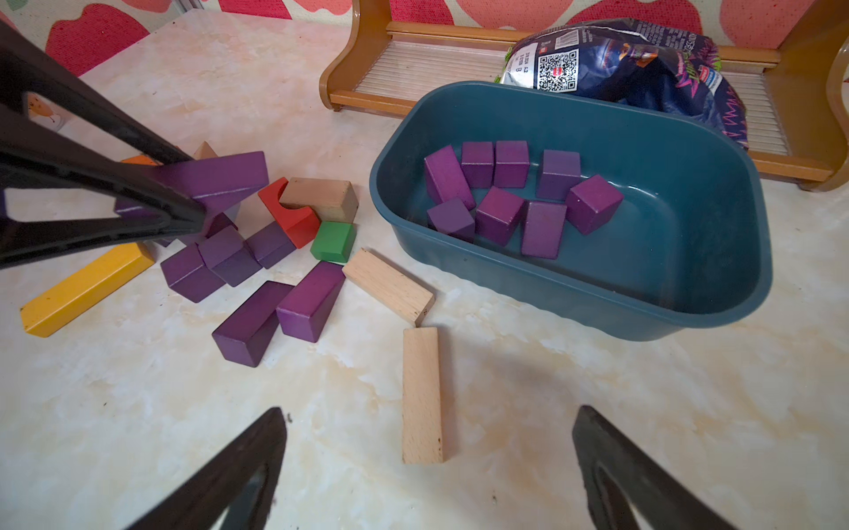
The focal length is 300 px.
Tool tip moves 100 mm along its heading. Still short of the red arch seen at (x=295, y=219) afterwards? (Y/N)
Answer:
Y
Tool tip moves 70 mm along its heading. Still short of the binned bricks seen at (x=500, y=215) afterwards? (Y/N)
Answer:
Y
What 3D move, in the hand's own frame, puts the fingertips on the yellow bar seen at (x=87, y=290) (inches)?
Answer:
11 left, 2 down and 6 forward
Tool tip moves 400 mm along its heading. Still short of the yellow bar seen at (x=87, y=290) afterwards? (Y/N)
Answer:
N
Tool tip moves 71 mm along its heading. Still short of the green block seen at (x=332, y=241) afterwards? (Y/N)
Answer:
Y
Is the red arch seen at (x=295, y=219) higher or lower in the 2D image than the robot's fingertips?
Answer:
higher
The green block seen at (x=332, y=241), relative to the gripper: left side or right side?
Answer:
left
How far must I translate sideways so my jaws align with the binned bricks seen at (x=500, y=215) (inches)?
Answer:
2 right
